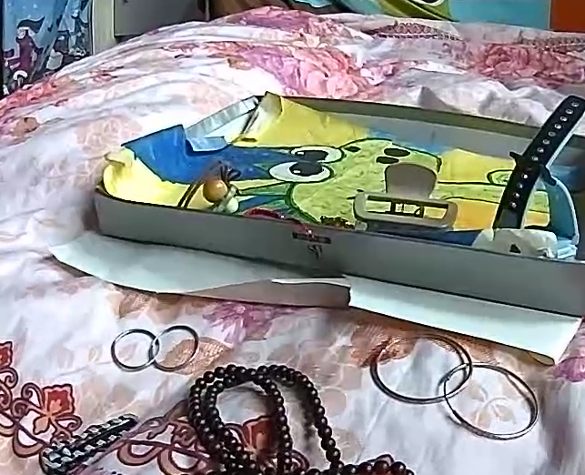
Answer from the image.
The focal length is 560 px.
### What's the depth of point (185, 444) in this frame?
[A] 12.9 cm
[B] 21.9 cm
[B] 21.9 cm

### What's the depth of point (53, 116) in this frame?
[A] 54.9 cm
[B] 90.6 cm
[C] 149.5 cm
[A] 54.9 cm

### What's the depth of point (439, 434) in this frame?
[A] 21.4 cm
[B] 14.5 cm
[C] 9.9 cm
[A] 21.4 cm

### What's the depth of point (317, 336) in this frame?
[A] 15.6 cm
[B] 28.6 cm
[B] 28.6 cm

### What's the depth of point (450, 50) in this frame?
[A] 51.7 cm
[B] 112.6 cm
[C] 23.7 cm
[B] 112.6 cm

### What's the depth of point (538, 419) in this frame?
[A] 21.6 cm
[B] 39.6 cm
[A] 21.6 cm

